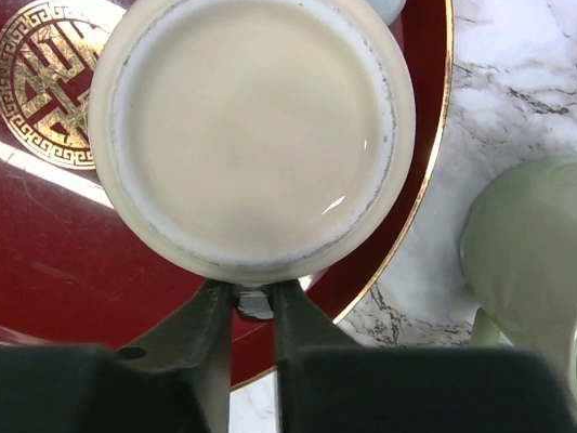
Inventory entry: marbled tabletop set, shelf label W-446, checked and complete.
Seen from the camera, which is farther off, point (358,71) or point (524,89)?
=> Point (524,89) is deeper.
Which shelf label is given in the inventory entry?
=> The shelf label is W-446.
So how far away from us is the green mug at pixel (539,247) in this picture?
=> It's about 15.0 cm away.
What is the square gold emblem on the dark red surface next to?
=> The emblem is round, not square; it's beside the pale round dish.
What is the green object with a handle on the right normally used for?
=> It is normally used for holding drinks.
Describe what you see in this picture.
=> A pale, round piece of dishware sits just beyond two dark gripper fingers, over a dark red tray or plate with a gold rim and a gold emblem. A light green mug is on the right, and the surface underneath is white with grey marbling. Part of another pale object shows at the top.
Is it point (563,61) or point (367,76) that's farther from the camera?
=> Point (563,61) lies farther out.
